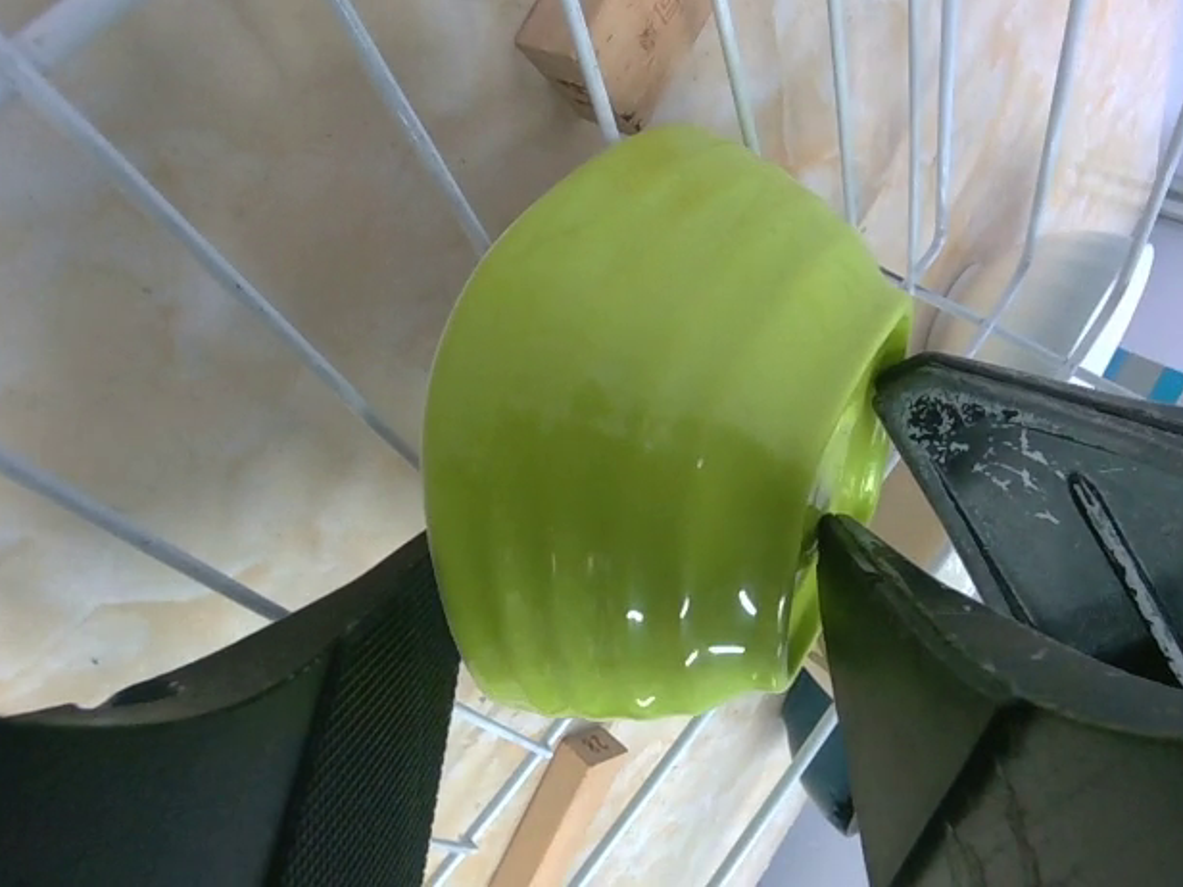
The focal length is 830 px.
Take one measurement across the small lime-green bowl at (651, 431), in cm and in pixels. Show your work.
True size ≈ 9.2 cm
Edges: (606, 716), (707, 133)
Size in pixels = sqrt((707 - 606)^2 + (716 - 133)^2) = 592 px
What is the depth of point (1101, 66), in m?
0.407
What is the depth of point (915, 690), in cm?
9.6
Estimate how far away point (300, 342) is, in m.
0.136
